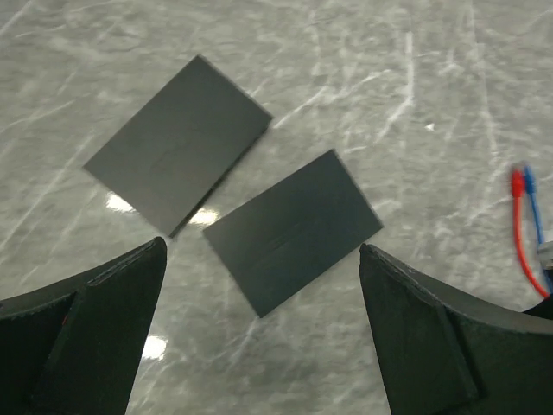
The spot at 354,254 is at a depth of 37 cm.
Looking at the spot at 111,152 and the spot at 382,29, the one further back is the spot at 382,29.
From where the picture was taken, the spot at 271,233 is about 33 cm away.
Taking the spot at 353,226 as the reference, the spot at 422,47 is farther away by 8 cm.
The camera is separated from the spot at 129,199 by 31 cm.
